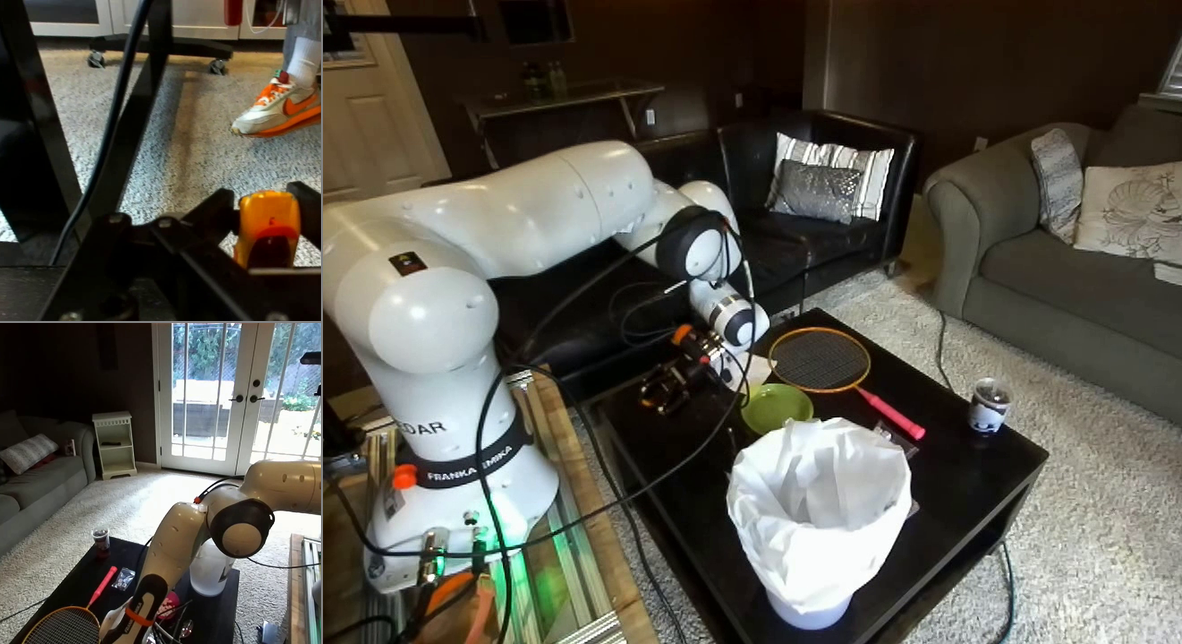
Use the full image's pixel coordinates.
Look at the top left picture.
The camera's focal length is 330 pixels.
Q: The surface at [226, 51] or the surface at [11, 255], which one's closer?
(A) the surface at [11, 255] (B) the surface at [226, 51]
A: A
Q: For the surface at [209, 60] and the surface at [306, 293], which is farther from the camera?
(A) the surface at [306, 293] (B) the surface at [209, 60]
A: B
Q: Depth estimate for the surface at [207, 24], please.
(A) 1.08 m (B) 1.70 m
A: B
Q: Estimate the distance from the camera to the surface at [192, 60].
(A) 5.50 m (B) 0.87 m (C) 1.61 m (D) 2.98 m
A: C
